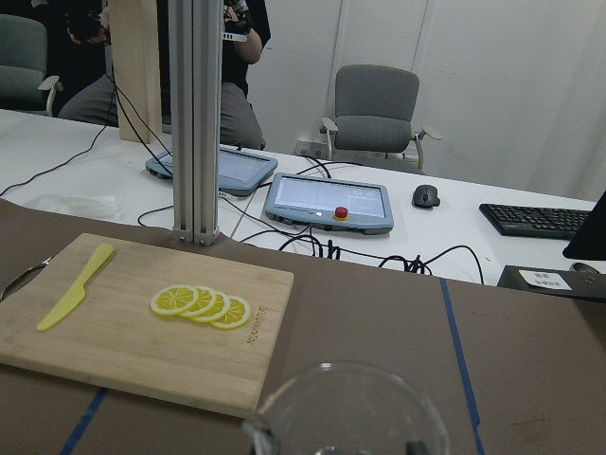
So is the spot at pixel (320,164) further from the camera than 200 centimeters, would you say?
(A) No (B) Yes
(A)
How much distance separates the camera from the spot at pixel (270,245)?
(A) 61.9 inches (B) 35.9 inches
(B)
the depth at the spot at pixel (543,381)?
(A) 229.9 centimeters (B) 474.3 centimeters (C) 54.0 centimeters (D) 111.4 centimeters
(C)
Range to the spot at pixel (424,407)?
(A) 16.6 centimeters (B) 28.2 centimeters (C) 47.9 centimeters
(C)
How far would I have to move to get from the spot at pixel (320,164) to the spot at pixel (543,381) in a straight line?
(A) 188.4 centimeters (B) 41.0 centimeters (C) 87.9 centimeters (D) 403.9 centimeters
(C)
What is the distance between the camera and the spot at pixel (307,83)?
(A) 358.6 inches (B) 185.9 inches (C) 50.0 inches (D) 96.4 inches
(D)
